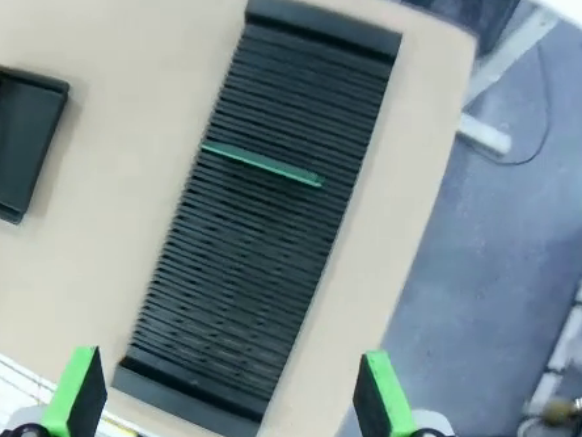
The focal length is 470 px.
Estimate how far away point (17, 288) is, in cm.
58.4
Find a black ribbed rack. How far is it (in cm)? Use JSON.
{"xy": [291, 126], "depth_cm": 50.7}
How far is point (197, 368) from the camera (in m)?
0.52
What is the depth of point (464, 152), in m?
1.32
